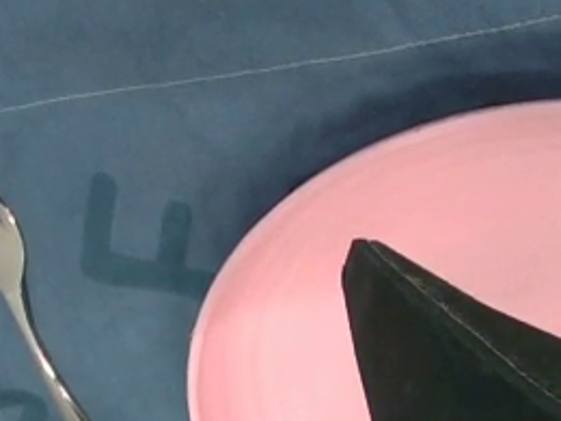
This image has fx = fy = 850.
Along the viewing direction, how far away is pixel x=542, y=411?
around 8.2 cm
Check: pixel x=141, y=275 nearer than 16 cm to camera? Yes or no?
no
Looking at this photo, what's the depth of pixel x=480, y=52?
around 20.2 cm
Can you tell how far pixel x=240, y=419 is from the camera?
around 26.0 cm
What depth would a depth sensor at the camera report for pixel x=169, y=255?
around 25.2 cm
